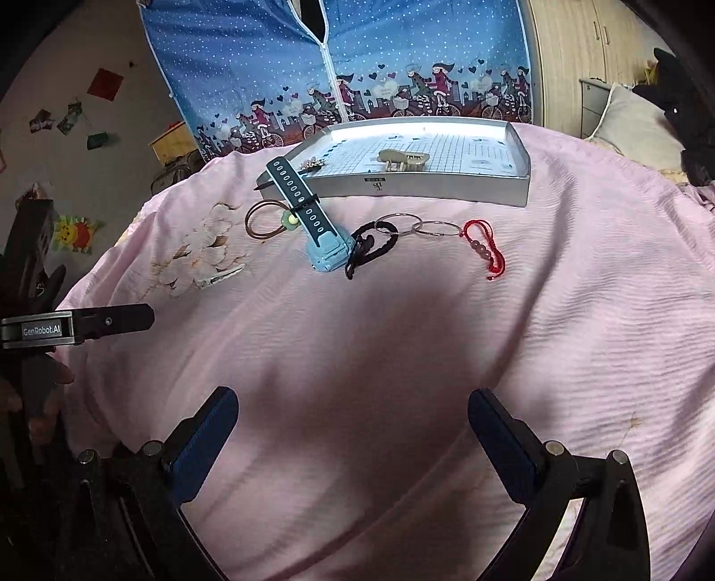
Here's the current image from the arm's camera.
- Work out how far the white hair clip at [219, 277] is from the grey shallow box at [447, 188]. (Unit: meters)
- ~0.252 m
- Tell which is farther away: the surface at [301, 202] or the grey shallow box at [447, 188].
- The grey shallow box at [447, 188]
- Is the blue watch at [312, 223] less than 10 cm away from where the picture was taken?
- No
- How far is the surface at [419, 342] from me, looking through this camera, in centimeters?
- ~15.9 cm
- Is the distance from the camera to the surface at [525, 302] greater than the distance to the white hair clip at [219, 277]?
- No
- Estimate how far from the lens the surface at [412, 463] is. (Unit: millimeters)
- ~113 mm
